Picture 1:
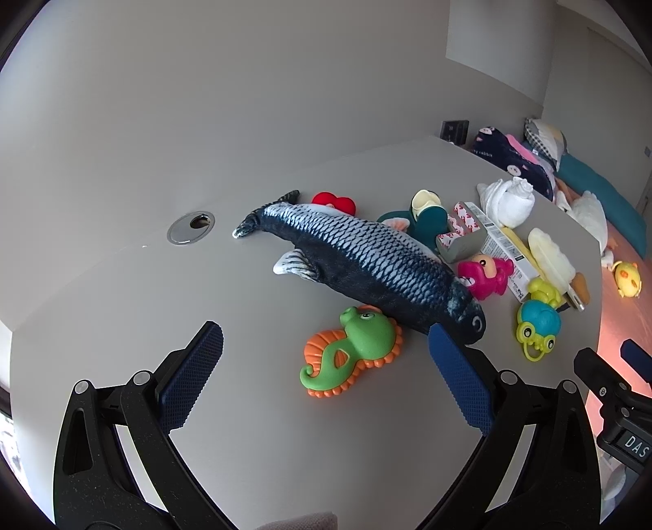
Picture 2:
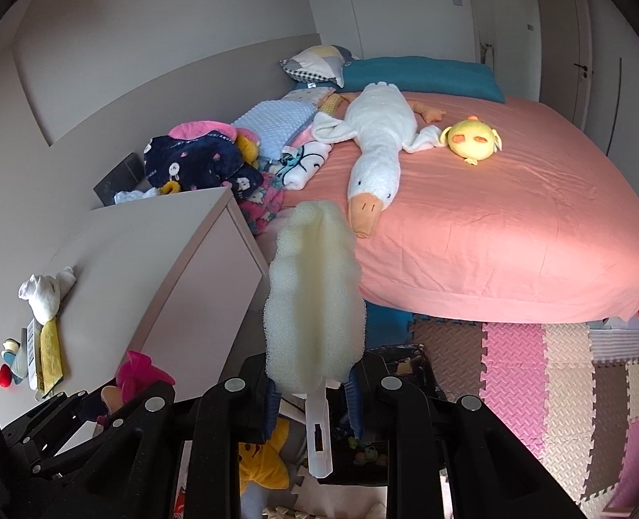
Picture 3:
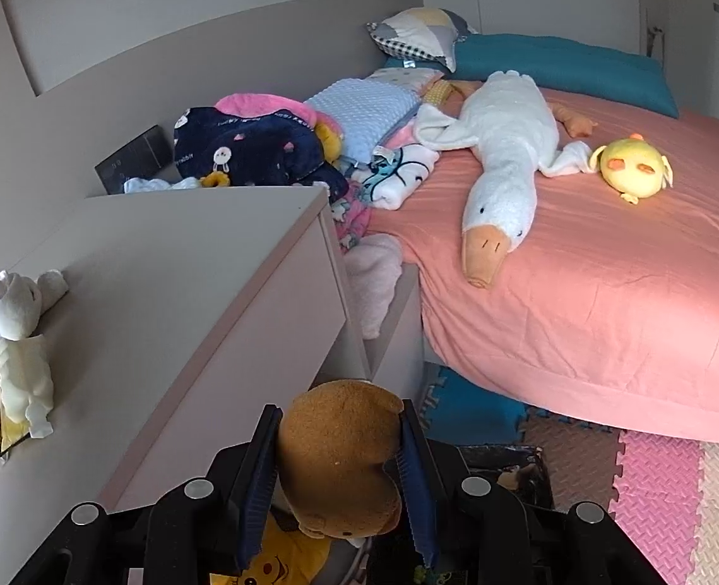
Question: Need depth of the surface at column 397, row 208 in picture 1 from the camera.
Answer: About 308 mm.

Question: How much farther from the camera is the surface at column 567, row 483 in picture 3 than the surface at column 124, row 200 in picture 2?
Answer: 190 mm.

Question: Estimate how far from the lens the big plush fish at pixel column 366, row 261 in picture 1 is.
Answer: About 178 mm.

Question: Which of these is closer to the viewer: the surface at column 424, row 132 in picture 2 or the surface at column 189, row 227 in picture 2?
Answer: The surface at column 189, row 227 in picture 2.

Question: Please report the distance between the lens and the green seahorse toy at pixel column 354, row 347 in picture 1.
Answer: About 157 mm.

